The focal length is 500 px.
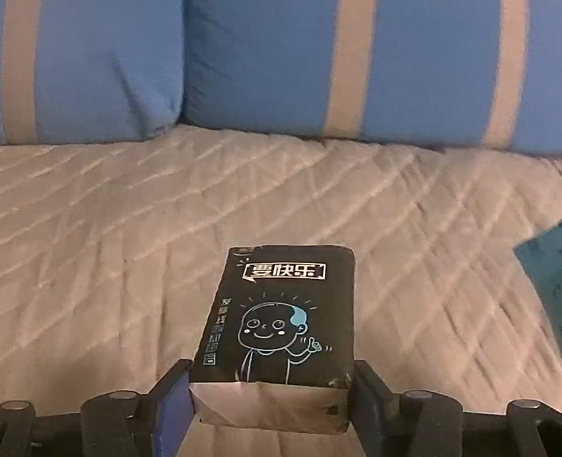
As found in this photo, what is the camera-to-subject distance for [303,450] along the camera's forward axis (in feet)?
0.92

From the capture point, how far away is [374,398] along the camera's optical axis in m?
0.11

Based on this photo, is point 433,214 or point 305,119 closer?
point 433,214

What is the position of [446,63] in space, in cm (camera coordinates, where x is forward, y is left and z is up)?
(55.7, -20.3, 20.4)

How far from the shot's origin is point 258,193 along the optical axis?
1.637ft

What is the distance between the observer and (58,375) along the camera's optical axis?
11.70 inches

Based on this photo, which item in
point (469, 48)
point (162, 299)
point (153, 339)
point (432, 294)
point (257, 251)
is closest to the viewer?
point (257, 251)

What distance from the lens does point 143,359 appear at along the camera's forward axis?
319 millimetres

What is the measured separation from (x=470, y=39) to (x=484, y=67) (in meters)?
0.04

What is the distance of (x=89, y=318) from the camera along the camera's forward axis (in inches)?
13.42

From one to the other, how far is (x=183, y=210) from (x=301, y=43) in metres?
0.24

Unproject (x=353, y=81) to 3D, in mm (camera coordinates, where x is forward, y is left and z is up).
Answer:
(558, -86, 173)

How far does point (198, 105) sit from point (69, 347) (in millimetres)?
352

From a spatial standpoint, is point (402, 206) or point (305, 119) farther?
point (305, 119)

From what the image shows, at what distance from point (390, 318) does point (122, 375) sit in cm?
20.9

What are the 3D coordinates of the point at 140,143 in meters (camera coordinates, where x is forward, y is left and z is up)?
(0.554, 0.163, 0.101)

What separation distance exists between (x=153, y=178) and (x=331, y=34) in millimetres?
258

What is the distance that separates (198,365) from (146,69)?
1.523ft

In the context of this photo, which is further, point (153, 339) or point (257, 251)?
point (153, 339)

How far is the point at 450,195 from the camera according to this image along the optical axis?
0.53 meters

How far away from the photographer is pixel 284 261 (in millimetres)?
172

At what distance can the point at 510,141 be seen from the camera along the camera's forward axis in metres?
0.62

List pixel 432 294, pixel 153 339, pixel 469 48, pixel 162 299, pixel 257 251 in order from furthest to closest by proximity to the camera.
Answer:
1. pixel 469 48
2. pixel 432 294
3. pixel 162 299
4. pixel 153 339
5. pixel 257 251
